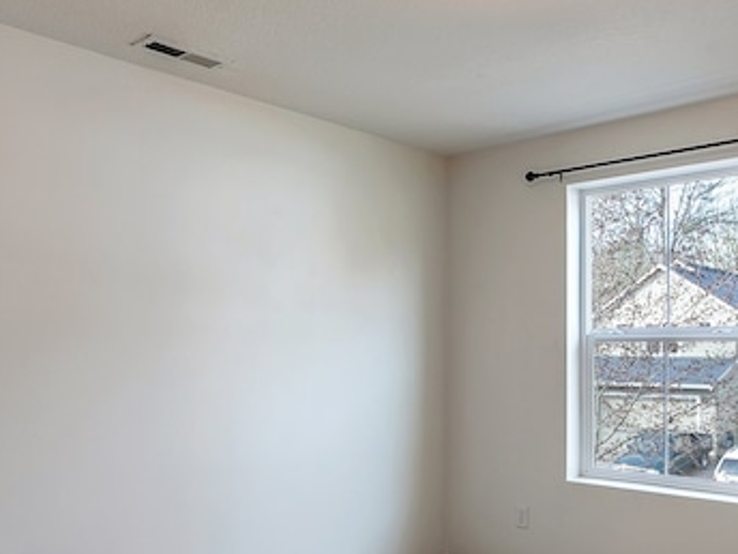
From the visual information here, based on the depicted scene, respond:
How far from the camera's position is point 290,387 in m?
3.76

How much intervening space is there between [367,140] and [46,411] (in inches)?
87.4

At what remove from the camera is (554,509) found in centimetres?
405

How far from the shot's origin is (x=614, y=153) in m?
3.98

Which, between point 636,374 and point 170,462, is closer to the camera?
point 170,462

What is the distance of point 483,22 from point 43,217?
1.76 metres

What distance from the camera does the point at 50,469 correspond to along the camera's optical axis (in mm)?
2853

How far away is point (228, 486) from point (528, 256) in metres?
2.03

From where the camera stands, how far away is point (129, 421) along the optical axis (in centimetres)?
311

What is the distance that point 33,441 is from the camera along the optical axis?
9.24 ft

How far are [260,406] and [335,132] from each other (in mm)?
1482

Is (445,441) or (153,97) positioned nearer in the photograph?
(153,97)

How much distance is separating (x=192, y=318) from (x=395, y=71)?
1363 millimetres

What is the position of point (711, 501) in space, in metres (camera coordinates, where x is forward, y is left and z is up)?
(3.50, -1.59, -1.04)

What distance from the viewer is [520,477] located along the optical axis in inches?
166

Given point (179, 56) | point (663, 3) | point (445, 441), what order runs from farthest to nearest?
point (445, 441) → point (179, 56) → point (663, 3)

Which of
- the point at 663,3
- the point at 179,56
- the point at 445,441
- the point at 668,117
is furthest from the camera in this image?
the point at 445,441

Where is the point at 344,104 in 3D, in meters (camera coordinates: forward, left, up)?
(3.76, 0.12, 0.81)

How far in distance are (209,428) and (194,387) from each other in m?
0.20

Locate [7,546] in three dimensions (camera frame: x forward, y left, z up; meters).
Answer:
(2.71, 1.29, -0.96)

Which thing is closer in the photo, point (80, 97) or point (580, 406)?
point (80, 97)

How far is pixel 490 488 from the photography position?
14.3ft

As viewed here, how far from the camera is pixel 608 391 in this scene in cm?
405
